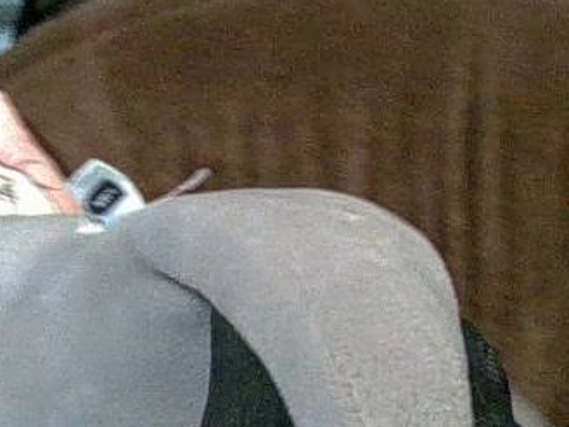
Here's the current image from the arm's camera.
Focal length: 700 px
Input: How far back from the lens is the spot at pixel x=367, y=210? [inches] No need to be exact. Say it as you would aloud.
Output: Three inches
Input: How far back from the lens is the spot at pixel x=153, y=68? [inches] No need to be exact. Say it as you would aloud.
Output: Twenty-three inches
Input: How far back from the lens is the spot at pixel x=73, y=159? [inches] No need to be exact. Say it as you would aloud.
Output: Twenty-three inches
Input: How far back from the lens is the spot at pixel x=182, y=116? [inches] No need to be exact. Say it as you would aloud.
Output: Twenty-two inches
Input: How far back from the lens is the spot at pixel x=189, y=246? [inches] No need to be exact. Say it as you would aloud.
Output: Three inches
